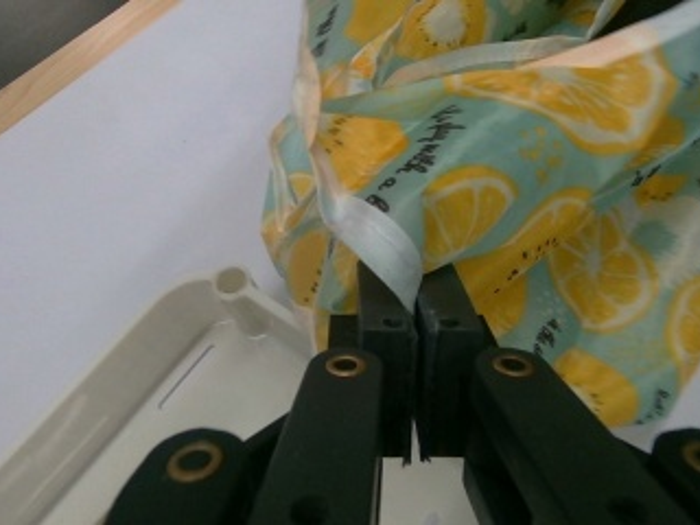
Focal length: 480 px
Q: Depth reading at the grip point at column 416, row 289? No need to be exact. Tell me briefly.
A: Approximately 0.10 m.
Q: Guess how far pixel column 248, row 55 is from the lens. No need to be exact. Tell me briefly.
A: Roughly 0.38 m from the viewpoint.
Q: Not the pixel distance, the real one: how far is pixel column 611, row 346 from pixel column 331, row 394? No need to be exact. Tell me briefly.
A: Looks like 0.14 m.
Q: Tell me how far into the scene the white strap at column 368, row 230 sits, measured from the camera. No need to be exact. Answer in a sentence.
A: The depth is 0.10 m.
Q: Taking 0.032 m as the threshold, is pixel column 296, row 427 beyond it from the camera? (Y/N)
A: Y
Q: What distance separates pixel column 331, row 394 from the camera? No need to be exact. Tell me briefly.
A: Around 0.07 m.
